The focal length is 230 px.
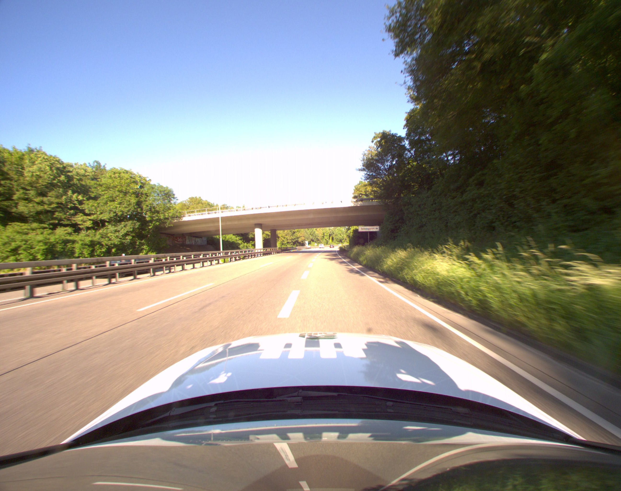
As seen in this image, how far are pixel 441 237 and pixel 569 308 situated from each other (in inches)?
441

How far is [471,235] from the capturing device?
11.8 metres

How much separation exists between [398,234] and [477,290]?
740 inches

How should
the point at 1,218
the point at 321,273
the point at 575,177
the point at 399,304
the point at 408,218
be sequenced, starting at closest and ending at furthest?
the point at 399,304 < the point at 575,177 < the point at 321,273 < the point at 408,218 < the point at 1,218

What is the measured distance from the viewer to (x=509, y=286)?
4.12 metres

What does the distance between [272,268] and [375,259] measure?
679cm

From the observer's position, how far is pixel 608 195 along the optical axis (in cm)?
646

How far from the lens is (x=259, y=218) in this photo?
117ft

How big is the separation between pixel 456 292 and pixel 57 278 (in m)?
12.2

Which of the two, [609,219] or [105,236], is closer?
[609,219]

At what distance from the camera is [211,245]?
202ft

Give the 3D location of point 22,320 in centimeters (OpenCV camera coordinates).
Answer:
(-624, 161, 496)

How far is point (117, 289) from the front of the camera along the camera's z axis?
28.2ft

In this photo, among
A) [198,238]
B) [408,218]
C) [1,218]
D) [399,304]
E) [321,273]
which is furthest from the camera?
[198,238]

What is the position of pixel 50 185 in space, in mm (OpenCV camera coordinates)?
(-33445, -7268, 29348)

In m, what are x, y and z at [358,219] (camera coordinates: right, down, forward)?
(6.91, -3.91, 36.86)

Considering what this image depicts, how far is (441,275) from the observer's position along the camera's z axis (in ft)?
19.4

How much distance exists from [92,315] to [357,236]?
46.6m

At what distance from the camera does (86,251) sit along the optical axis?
86.3ft

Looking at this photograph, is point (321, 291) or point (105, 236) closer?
point (321, 291)

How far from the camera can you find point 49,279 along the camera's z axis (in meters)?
7.61

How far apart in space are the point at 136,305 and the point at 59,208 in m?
36.2
